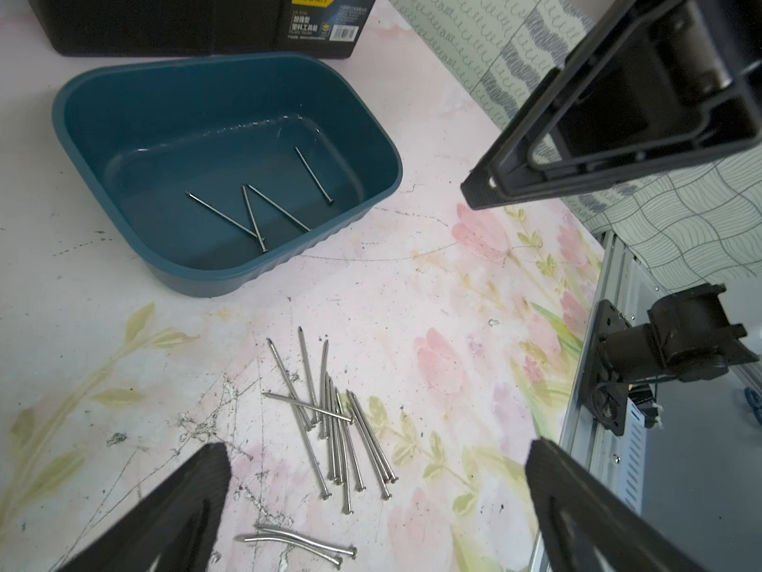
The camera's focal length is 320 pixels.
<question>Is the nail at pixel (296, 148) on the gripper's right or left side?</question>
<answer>My answer: left.</answer>
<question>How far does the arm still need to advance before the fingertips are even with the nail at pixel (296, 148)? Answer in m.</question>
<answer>0.31 m ahead.</answer>
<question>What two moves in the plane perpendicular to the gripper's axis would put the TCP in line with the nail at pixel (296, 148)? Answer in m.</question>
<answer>The gripper should go 0.09 m left and 0.05 m up.</answer>
